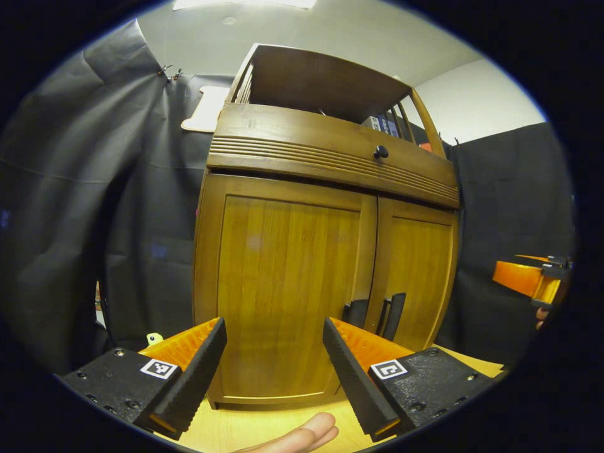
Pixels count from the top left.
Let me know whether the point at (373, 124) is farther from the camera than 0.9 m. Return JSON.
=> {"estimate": false}
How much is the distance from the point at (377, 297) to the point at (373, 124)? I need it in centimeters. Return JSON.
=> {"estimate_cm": 63.9}
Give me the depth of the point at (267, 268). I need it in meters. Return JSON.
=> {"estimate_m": 0.261}
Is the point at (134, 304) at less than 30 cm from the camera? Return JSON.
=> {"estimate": false}
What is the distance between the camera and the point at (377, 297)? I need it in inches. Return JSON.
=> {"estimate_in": 12.1}
